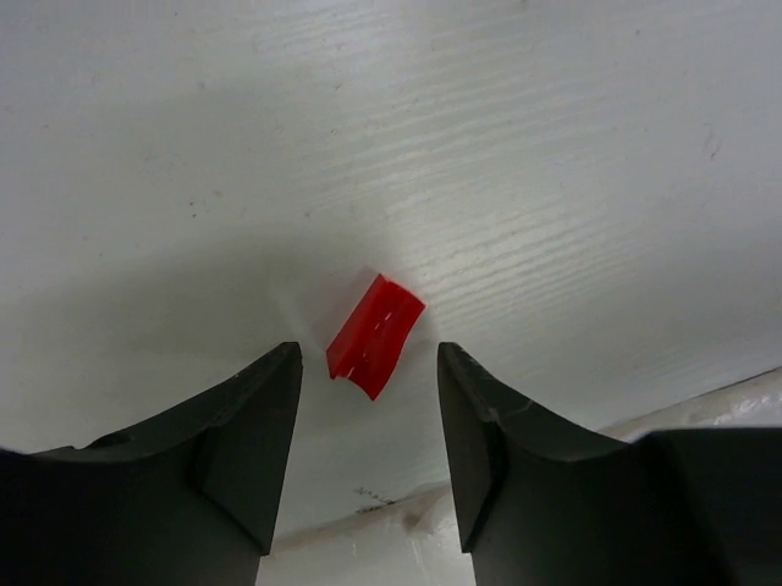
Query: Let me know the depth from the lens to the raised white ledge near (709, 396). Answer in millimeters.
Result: 191
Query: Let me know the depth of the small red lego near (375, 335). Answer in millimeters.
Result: 145
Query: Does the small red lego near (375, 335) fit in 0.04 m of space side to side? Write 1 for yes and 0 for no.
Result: 1
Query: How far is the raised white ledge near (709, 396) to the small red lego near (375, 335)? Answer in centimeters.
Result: 14
